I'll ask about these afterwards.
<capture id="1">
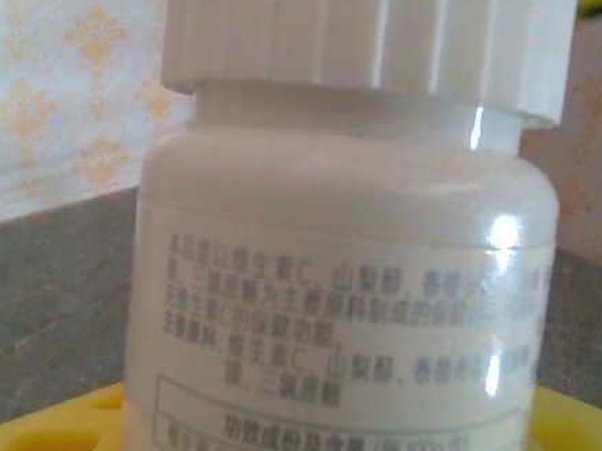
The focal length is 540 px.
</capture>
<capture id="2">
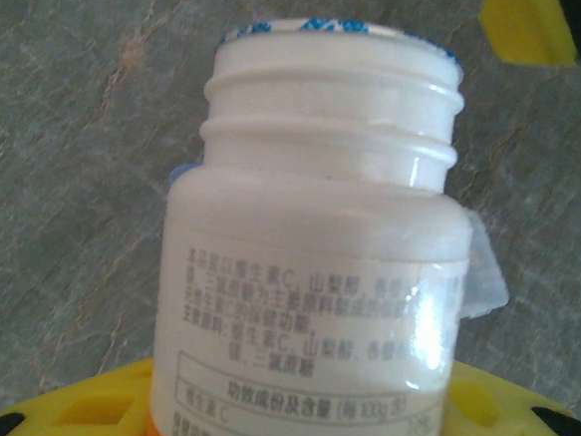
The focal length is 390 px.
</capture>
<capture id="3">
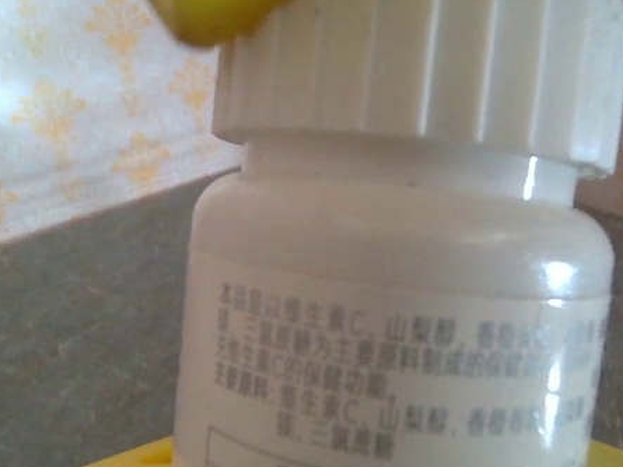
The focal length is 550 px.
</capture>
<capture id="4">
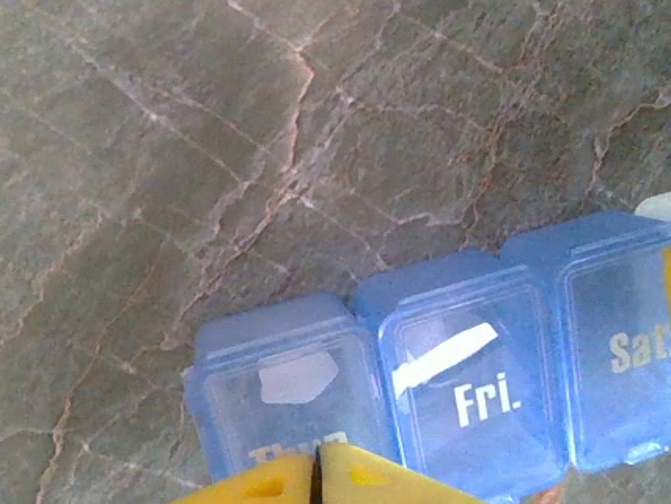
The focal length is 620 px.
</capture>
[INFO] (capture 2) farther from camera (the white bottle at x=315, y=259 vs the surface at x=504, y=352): surface at x=504, y=352
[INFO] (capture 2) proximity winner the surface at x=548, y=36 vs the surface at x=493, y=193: surface at x=548, y=36
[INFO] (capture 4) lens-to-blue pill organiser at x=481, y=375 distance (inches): 4
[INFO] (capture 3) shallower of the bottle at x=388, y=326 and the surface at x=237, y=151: bottle at x=388, y=326
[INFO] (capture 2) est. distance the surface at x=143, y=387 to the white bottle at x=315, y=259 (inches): 2
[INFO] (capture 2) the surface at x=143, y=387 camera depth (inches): 3
